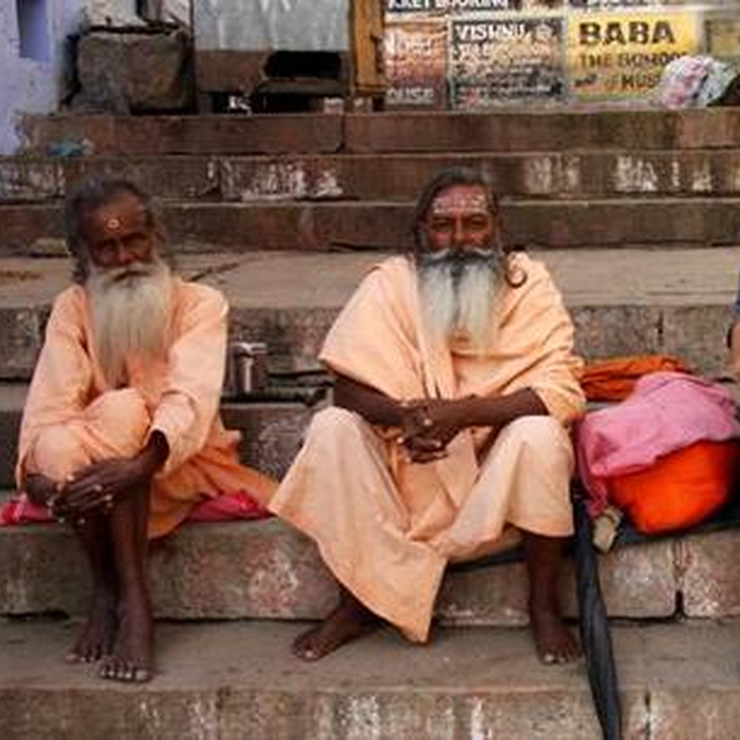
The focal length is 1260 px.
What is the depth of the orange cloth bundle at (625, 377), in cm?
411.3
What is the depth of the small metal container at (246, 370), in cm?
417.6
